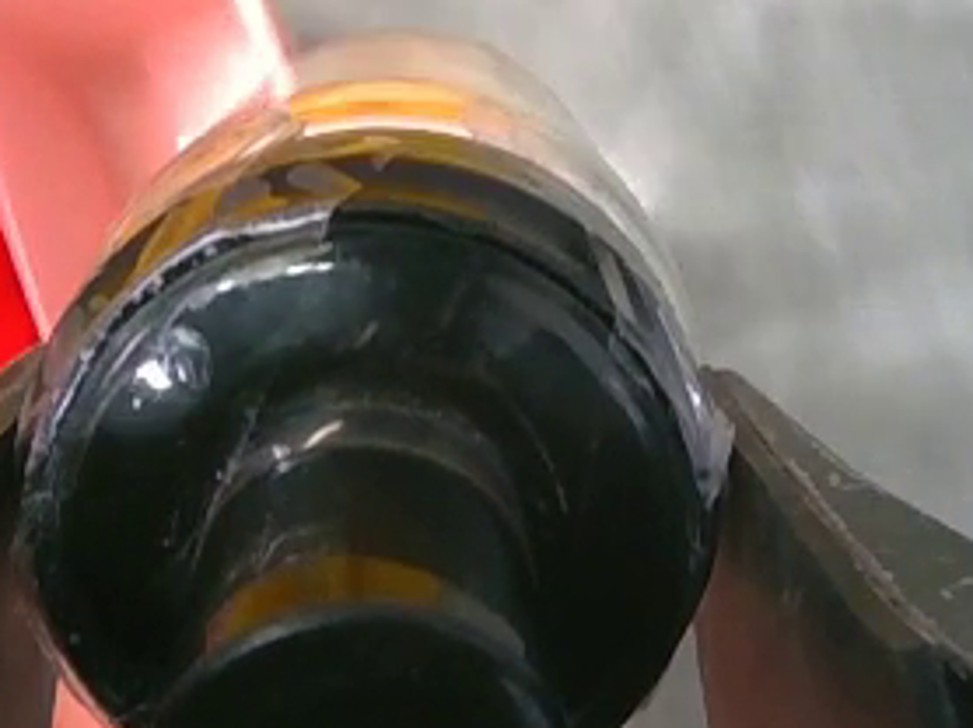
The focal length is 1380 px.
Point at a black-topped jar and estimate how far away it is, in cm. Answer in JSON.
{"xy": [376, 446], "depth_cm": 9.7}
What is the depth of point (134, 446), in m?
0.107
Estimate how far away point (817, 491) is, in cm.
10.5
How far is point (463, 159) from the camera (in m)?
0.120
